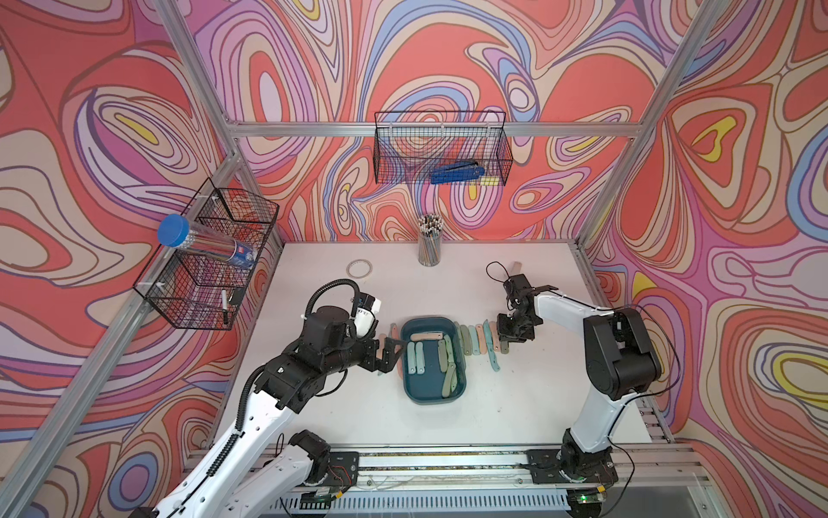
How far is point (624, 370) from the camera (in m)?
0.503
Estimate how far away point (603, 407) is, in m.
0.557
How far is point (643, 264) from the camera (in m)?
0.932
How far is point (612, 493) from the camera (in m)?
0.715
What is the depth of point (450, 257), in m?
1.188
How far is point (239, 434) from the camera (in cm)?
43.5
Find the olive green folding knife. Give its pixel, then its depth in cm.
(468, 340), 96.3 cm
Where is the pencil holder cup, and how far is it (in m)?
(430, 226), 1.018 m
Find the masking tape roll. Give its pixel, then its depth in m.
(359, 269), 1.151 m
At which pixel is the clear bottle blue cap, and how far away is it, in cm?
(174, 230), 63.3 cm
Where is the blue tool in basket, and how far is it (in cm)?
(473, 169), 87.7 cm
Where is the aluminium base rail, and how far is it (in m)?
(322, 468), 0.667 m
